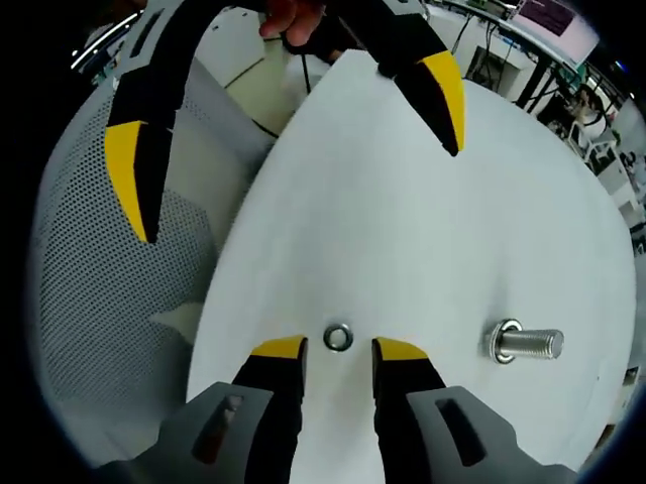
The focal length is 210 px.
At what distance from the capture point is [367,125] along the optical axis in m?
0.18

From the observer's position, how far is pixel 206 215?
0.16 m

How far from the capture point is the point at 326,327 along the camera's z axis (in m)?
0.13

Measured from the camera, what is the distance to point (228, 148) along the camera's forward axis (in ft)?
0.51

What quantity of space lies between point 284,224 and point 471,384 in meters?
0.19

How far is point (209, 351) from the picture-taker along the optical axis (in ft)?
0.41

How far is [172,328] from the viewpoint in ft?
0.43

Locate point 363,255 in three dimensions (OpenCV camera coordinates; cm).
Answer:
(2.2, 0.6, 14.4)

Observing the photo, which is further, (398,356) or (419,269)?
(419,269)

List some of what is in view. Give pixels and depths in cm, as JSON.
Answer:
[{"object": "white desk", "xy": [405, 203], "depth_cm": 15.6}]

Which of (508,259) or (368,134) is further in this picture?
(368,134)

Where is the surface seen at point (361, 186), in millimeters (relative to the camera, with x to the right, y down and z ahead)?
(24, -47, 162)

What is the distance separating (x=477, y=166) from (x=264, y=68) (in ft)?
7.30

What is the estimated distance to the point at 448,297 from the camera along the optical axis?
132 millimetres

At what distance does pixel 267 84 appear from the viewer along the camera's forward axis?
4.312 feet

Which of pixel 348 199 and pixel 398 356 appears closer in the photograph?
pixel 398 356

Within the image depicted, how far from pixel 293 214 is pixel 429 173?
0.12 metres

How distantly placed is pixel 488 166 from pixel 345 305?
199mm
